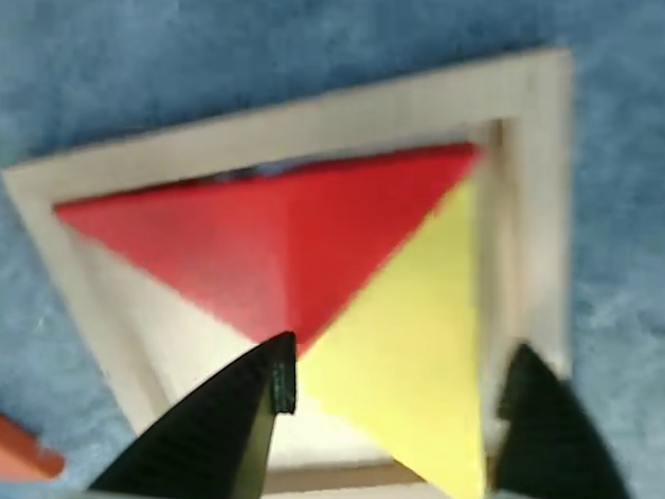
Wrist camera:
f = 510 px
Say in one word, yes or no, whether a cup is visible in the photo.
No
What distance is the spot at [171, 199] from the camera at, in millimetres?
112
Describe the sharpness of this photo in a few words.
Blurry and soft
Check: the square wooden tray near [301, 125] nearer than 60mm to camera? Yes or no?
no
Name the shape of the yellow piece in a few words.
A triangle
Can you tell me whether the spot at [278, 420] or the red triangle near [289, 237] is closer to the camera?
red triangle near [289, 237]
